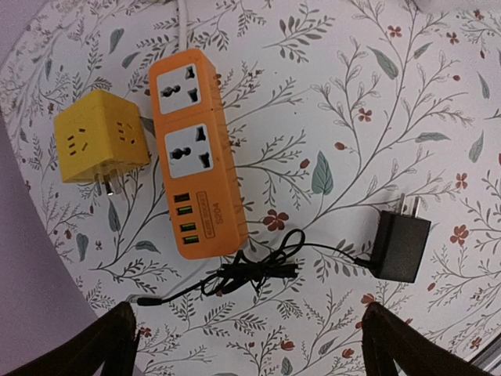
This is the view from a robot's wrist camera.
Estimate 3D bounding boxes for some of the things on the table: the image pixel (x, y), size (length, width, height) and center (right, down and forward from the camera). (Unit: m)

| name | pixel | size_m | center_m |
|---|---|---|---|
| black power adapter | [401, 239] | [0.060, 0.039, 0.026] | [0.112, 0.037, 0.179] |
| yellow cube plug adapter | [99, 138] | [0.071, 0.058, 0.059] | [-0.123, -0.034, 0.202] |
| orange power strip | [203, 193] | [0.154, 0.053, 0.032] | [-0.040, -0.028, 0.201] |

